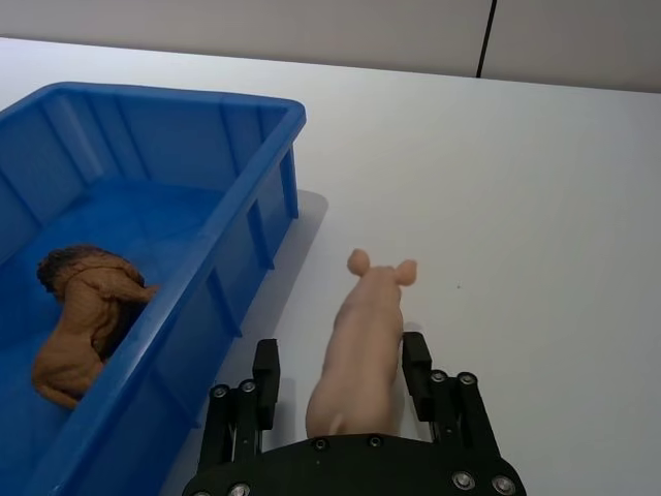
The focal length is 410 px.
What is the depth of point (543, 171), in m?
0.297
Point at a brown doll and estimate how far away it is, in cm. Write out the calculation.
Position in the image: (88, 311)
Endpoints: (31, 374), (114, 253)
Apparent size = √((114 - 31)² + (374 - 253)²) = 147 px
Physical size ≈ 6.3 cm
Distance from the camera = focal length × physical size / apparent size = 410 × 6.3 / 147 = 17.6 cm
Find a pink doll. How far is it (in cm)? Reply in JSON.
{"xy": [364, 335], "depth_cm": 15.0}
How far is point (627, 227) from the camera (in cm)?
25.2
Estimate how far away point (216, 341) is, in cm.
18.2
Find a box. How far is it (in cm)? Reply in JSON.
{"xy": [187, 98], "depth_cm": 24.6}
